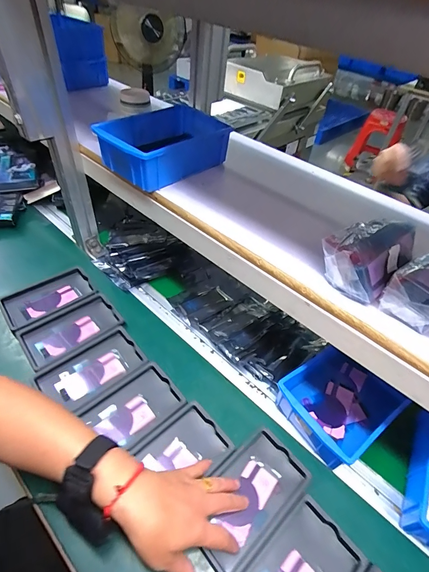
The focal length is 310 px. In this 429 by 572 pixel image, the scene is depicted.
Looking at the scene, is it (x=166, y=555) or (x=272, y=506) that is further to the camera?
(x=272, y=506)

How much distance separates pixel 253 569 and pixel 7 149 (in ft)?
3.631

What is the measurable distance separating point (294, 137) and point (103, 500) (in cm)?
170.1

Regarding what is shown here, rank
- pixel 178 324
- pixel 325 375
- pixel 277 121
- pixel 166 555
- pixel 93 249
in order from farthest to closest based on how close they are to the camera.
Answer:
pixel 277 121 → pixel 93 249 → pixel 178 324 → pixel 325 375 → pixel 166 555

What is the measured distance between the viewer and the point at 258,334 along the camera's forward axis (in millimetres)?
547

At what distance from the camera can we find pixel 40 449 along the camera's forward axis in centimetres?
32.4

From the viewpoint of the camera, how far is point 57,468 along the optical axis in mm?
324

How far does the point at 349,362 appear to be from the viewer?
0.554 metres

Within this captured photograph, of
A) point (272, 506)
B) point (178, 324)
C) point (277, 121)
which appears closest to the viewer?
point (272, 506)

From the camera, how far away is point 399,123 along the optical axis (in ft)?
7.720

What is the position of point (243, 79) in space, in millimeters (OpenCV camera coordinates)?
(131, -919, 1404)

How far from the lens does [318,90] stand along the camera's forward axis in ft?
5.087

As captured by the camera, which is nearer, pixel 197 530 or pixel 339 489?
pixel 197 530

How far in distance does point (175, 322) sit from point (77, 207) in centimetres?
32.3

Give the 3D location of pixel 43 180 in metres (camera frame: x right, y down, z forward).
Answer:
(-0.441, -0.273, 0.814)

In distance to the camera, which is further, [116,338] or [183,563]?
[116,338]

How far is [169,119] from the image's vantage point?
0.555m

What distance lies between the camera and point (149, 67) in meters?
1.717

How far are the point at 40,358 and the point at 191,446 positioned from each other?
0.287 meters

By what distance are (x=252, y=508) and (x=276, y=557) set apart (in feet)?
0.175

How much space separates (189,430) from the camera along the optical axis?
0.459 m

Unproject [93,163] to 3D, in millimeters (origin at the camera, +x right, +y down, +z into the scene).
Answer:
(-215, -217, 559)

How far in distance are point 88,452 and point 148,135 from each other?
0.509m
